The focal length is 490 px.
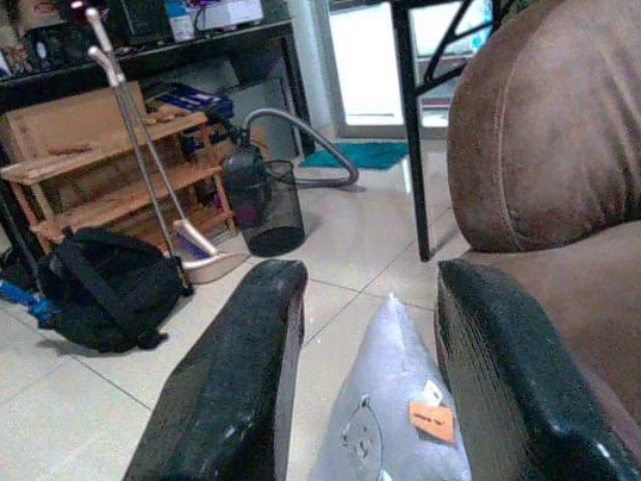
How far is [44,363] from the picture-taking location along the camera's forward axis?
47.81 inches

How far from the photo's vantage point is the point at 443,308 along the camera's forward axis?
97 millimetres

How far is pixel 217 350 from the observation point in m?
0.067

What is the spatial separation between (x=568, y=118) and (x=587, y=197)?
0.106m

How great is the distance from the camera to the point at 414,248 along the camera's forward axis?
136.1cm

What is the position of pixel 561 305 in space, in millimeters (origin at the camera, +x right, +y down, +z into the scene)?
(251, 68, 497)

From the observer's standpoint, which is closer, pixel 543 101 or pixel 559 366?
pixel 559 366

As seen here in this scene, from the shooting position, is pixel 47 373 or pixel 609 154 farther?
pixel 47 373

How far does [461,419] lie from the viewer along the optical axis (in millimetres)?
88

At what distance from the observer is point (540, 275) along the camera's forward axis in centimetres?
55.2

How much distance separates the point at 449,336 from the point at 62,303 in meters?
1.244

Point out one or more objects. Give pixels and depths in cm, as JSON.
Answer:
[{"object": "grey pillow", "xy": [384, 433], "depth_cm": 47.7}]

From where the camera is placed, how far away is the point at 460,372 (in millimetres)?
84

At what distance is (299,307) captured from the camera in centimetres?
8.9

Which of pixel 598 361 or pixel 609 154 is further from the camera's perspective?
pixel 609 154

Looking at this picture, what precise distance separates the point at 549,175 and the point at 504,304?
576mm

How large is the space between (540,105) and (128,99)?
1.002 m

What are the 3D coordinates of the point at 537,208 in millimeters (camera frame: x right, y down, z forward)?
(270, -39, 592)
